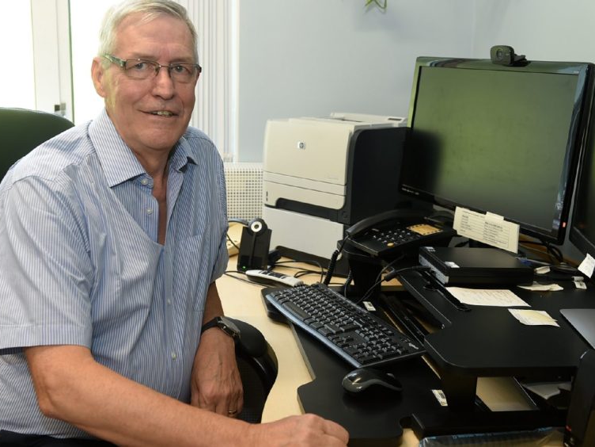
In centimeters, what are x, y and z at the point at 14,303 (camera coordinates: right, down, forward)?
(-46, 13, 108)

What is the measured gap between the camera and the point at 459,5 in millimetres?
2590

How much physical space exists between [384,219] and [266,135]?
55cm

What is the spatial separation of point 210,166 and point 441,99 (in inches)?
25.7

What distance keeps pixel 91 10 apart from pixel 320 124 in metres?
1.19

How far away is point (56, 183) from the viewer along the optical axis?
3.75 feet

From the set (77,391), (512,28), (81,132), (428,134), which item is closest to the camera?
(77,391)

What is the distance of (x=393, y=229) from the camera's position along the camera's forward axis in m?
1.68

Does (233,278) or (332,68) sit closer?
(233,278)

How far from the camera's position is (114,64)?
1.28 meters

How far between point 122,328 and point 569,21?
1.57 m

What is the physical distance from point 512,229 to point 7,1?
2.05 meters

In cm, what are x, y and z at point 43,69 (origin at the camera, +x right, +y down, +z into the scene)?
(-97, -59, 254)

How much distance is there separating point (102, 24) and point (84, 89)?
1374 millimetres

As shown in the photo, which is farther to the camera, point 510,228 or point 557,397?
point 510,228

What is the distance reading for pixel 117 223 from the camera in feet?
4.01

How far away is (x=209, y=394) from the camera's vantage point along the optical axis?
1.38 meters

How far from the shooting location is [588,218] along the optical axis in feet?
4.31

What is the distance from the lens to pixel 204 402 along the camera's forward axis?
4.52ft

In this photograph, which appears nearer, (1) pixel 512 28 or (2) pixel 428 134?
(2) pixel 428 134

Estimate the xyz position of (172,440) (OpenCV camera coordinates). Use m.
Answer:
(-0.19, 0.34, 1.03)

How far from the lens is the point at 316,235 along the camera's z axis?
192cm

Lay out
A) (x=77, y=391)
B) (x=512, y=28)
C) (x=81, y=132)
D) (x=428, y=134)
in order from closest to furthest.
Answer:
(x=77, y=391), (x=81, y=132), (x=428, y=134), (x=512, y=28)
